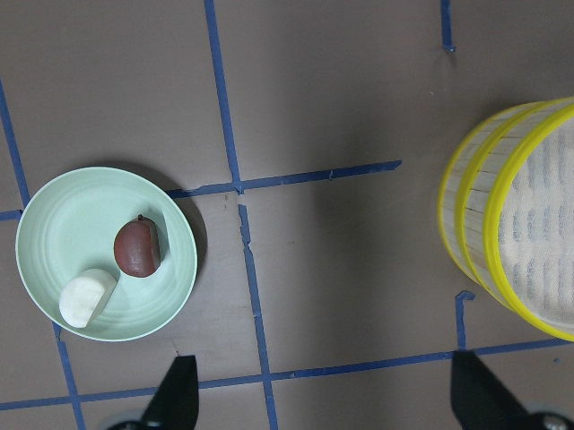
How far from the camera would you say the spot at (210, 41) is? -> about 440 mm
need distance the spot at (214, 347) to the spot at (210, 41) -> about 350 mm
Looking at this photo, what's the depth of the spot at (331, 40)? -> about 439 mm
